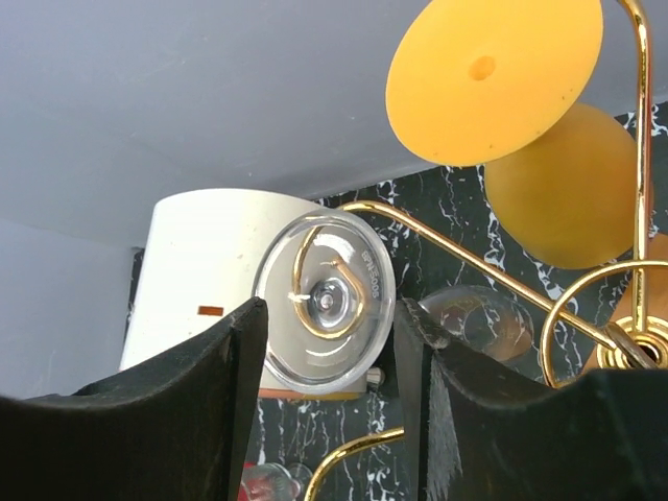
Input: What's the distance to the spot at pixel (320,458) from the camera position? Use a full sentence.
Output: The picture puts the spot at pixel (320,458) at a depth of 0.556m.
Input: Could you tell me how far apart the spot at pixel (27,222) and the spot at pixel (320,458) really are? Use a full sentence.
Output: The distance from the spot at pixel (27,222) to the spot at pixel (320,458) is 0.663m.
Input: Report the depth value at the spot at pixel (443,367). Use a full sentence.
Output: Seen from the camera, the spot at pixel (443,367) lies at a depth of 0.085m.
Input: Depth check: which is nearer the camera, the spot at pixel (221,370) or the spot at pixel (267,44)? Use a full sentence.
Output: Of the spot at pixel (221,370) and the spot at pixel (267,44), the shallower in depth is the spot at pixel (221,370).
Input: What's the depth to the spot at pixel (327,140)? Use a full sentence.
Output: Along the camera's viewing axis, the spot at pixel (327,140) is 0.540m out.
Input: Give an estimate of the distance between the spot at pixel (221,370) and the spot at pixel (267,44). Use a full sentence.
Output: In the real scene, the spot at pixel (221,370) and the spot at pixel (267,44) are separated by 0.367m, point to point.
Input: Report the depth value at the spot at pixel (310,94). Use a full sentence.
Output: The z-distance from the camera to the spot at pixel (310,94) is 0.460m.
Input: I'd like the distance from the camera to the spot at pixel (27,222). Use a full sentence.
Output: Relative to the camera, the spot at pixel (27,222) sits at a depth of 0.816m.
